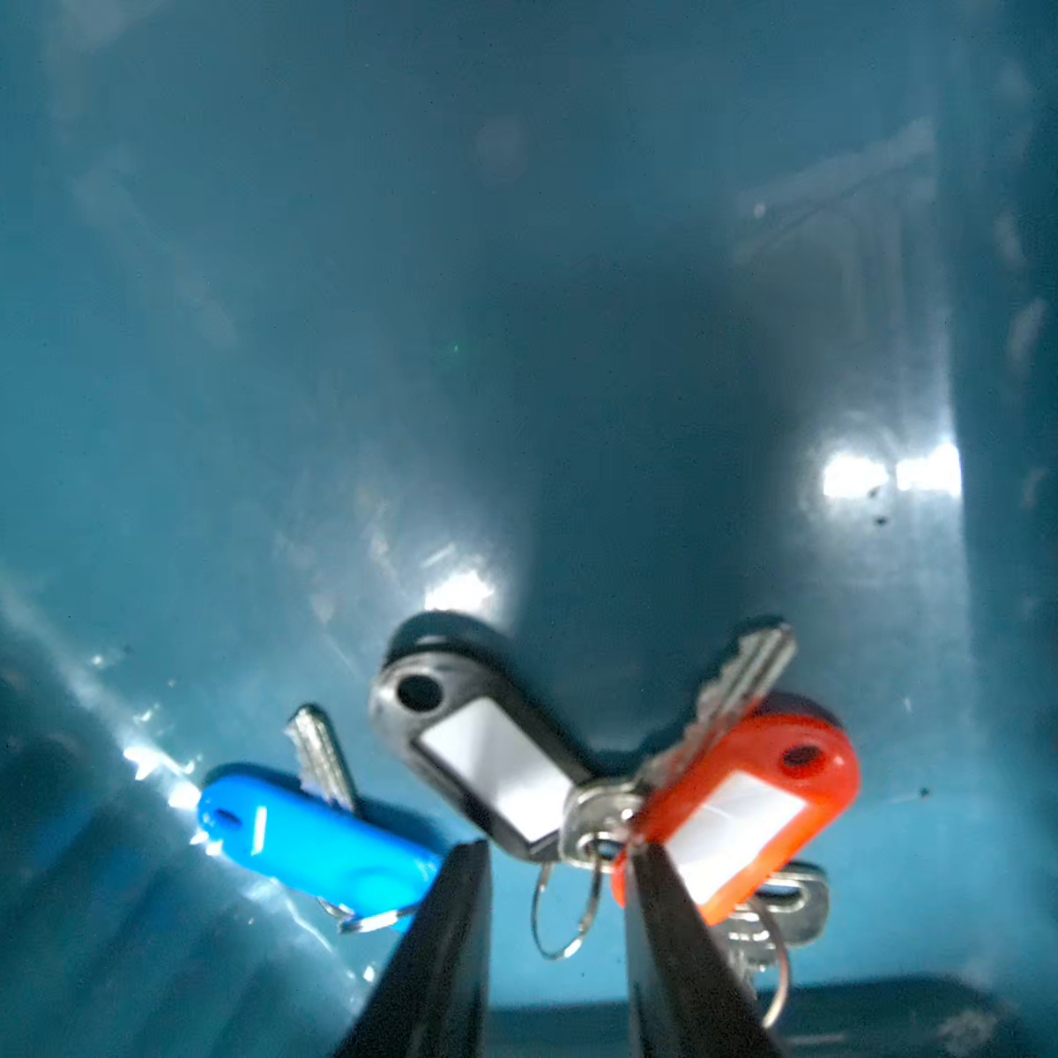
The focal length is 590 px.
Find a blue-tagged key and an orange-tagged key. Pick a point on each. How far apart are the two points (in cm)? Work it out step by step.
Blue-tagged key: pixel (290, 835), depth: about 10.6 cm
Orange-tagged key: pixel (771, 784), depth: about 8.6 cm
Gap in the image plane: about 8.1 cm
Depth gap = 10.6 - 8.6 = 2.0 cm
Total distance = sqrt(gap in the image plane^2 + depth gap^2) = sqrt(8.1^2 + 2.0^2) = 8.3 cm
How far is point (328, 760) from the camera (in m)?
0.10
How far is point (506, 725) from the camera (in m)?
0.09
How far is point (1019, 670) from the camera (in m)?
0.07
